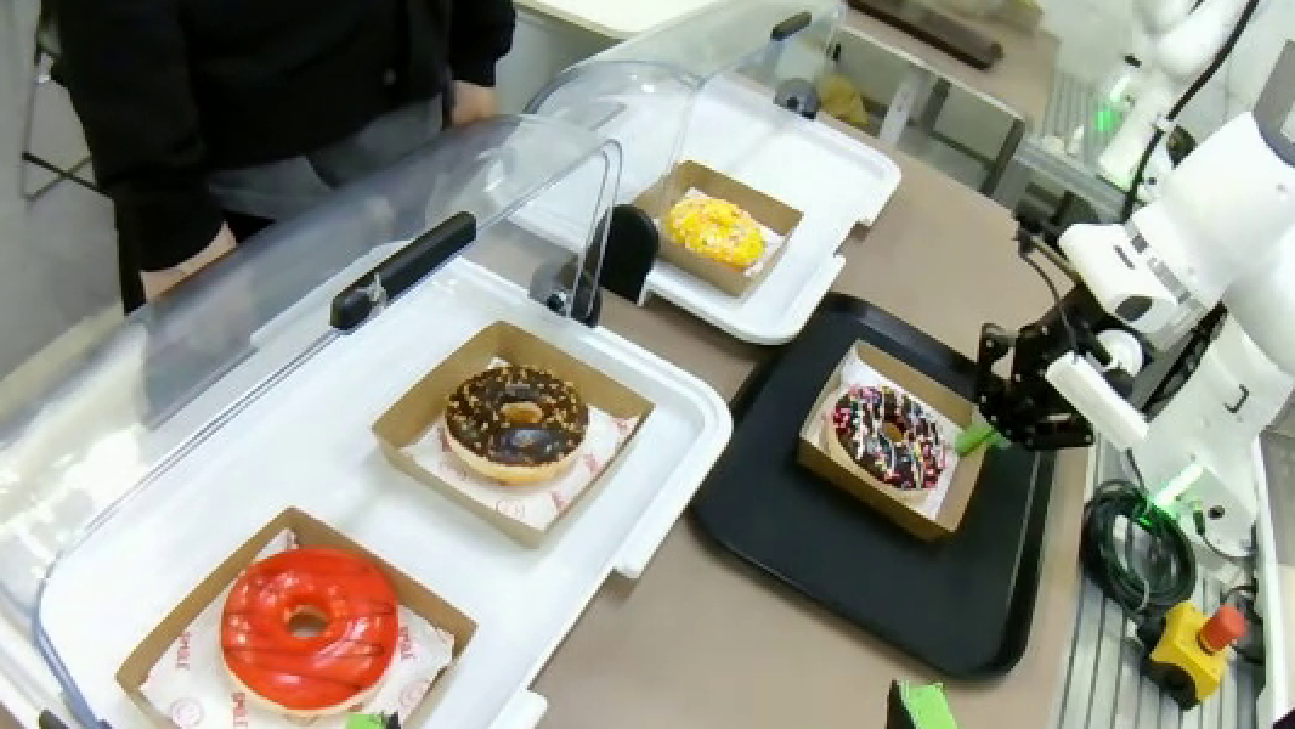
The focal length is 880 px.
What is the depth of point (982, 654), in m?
0.56
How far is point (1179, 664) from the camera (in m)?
0.74
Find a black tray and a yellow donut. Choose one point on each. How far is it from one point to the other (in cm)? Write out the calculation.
Black tray: at (951, 601), depth ~ 58.2 cm
Yellow donut: at (713, 229), depth ~ 76.6 cm
Gap in the image plane ~ 33.8 cm
Depth gap = 76.6 - 58.2 = 18.4 cm
Straight-line distance = sqrt(gap in the image plane**2 + depth gap**2) = sqrt(33.8**2 + 18.4**2) = 38.5 cm
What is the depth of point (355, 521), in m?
0.52
